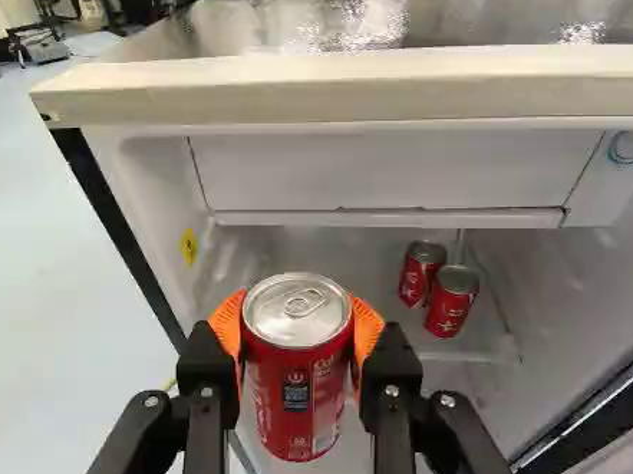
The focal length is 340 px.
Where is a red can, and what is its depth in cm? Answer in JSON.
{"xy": [454, 290], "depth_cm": 44.4}
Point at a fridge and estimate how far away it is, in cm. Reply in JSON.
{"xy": [573, 167], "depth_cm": 27.5}
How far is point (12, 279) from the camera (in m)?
1.234
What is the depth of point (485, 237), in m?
0.569
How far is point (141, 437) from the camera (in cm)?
11.0
